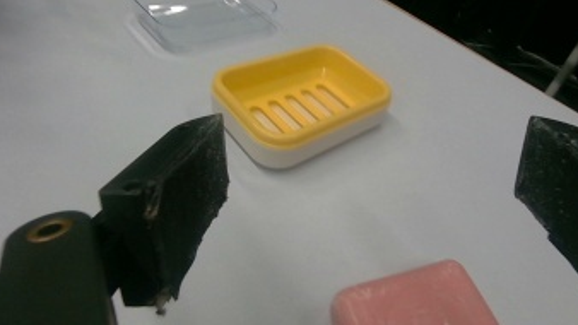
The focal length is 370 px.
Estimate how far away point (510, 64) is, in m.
1.740
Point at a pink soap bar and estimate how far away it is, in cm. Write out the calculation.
Location: (430, 295)
Edge pixels: (341, 292), (477, 292)
Apparent span = 477 - 341 = 136 px
Physical span ~ 7.2 cm
Distance = focal length * physical span / apparent span = 370 * 7.2 / 136 = 19.6 cm
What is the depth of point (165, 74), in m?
0.327
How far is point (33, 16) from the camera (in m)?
0.354
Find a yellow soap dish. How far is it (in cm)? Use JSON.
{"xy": [298, 98], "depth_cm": 32.0}
